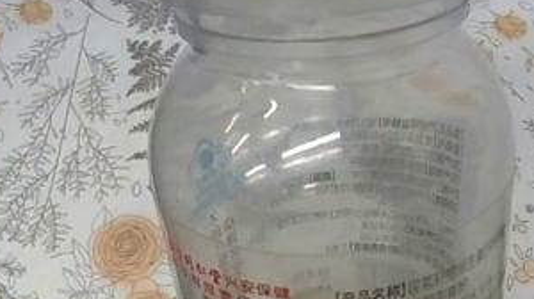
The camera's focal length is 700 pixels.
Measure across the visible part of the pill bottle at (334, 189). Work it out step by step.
True size ~ 4.7 cm
Opposite edges: (157, 200), (511, 180)
Apparent size = sqrt((511 - 157)**2 + (200 - 180)**2) = 355 px
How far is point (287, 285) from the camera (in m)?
0.09
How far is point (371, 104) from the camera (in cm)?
7.6
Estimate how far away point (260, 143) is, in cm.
7.9
